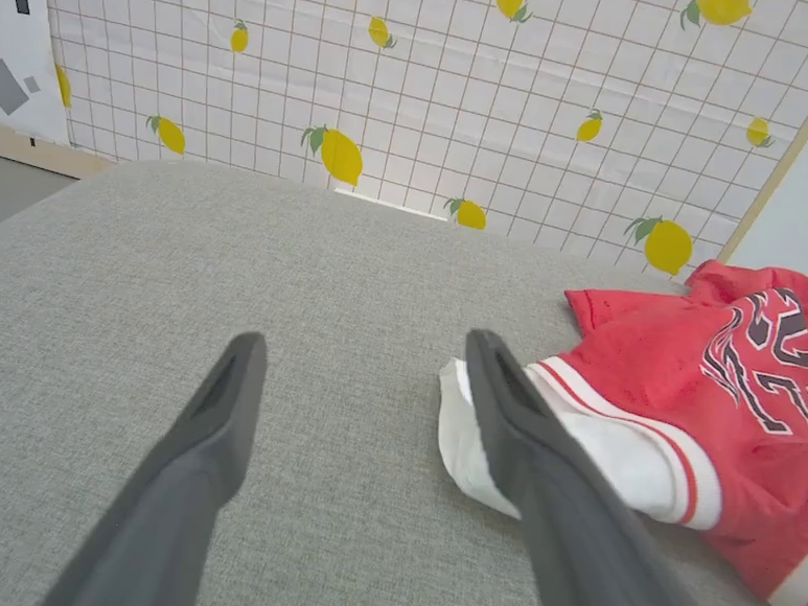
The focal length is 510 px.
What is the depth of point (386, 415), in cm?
22.7
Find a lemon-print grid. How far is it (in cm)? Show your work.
Location: (460, 107)
Opposite edges: (70, 112), (806, 112)
Apparent size = 806 - 70 = 736 px
Real size ≈ 124.9 cm
Depth = focal length * real size / apparent size = 510 * 124.9 / 736 = 86.5 cm
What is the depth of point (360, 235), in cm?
36.4
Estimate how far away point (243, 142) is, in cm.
94.6
